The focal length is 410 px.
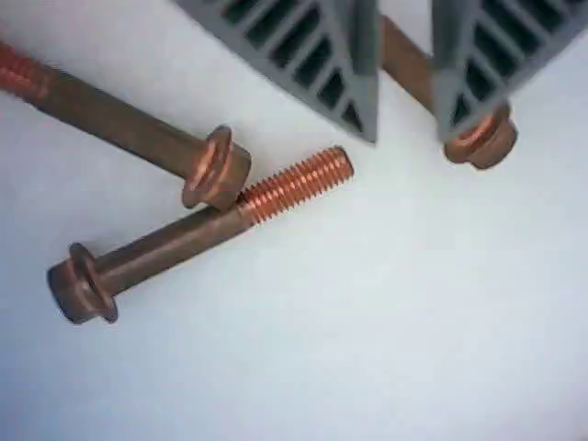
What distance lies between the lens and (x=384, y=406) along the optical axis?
0.590 ft

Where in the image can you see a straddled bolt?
(480, 138)

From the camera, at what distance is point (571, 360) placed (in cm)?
16.4

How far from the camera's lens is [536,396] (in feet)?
0.534

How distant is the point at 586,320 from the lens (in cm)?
16.8

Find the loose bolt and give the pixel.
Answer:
(185,241)

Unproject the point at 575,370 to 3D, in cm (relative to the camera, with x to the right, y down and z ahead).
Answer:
(11.0, 5.9, 16.2)

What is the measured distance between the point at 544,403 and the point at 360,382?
7.2 cm

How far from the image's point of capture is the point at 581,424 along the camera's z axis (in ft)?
0.505

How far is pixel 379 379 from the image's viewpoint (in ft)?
0.608

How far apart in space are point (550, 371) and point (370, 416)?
75mm

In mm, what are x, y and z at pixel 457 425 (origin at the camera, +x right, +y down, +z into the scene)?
(66, 83, 168)

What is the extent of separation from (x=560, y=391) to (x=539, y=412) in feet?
0.037

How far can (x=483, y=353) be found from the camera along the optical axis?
17.6cm

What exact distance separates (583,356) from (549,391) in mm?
19

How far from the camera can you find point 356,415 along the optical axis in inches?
7.18
